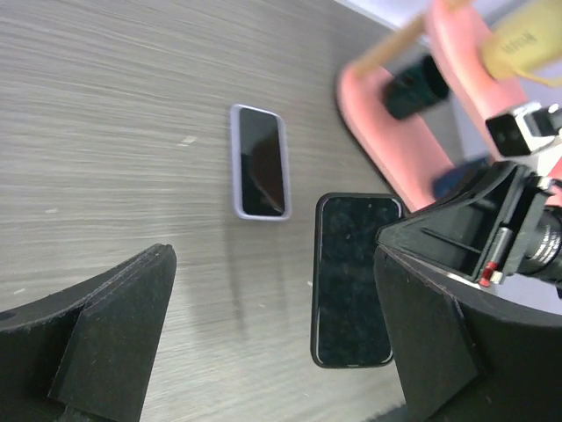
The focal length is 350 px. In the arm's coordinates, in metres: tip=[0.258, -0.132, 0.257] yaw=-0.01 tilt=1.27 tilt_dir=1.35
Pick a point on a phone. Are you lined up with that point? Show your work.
Phone: pixel (258, 140)
Spot straight below the gripper: (138, 297)
Offset right in the picture ≈ 0.122 m
Offset up in the picture ≈ 0.207 m
Picture right, in the arm's axes = (cos(yaw), sin(yaw)) = (cos(-0.01), sin(-0.01)) = (1.000, -0.010)
Picture up, in the arm's axes = (-sin(yaw), cos(yaw)) = (0.010, 1.000)
Move = offset right × picture right + offset up × picture up = 0.122 × (1.000, -0.010) + 0.207 × (0.010, 1.000) = (0.124, 0.206) m
New position = tip + move = (0.258, -0.132) + (0.124, 0.206) = (0.382, 0.074) m
Length of the move = √(0.124² + 0.206²) = 0.240 m
Lined up (within 0.02 m)? 0.240 ≥ 0.02, so no
